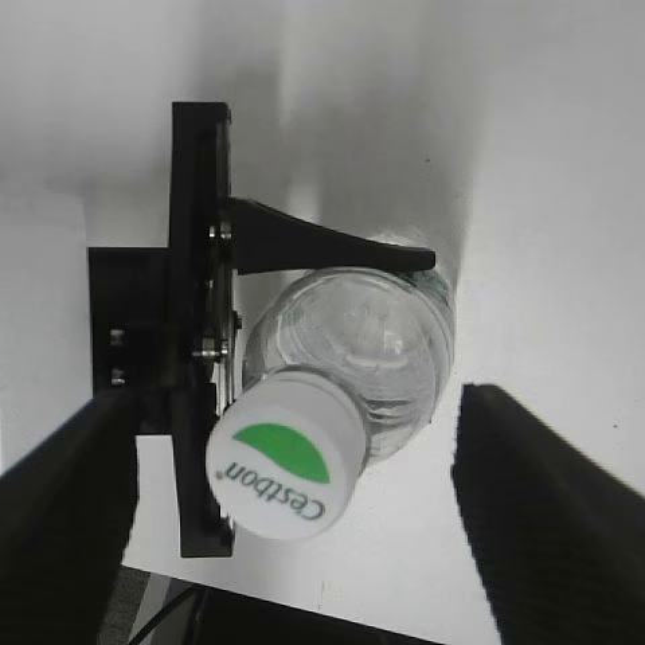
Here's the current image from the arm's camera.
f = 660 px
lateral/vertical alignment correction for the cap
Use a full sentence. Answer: Depth aside, aligning with the cap needs a move of 0.2 cm to the left and 1.1 cm down.
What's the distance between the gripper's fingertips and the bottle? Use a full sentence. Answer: The separation between the fingertips and the bottle measures 7.5 cm.
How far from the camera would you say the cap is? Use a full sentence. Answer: The cap sits 13.5 cm from the camera.
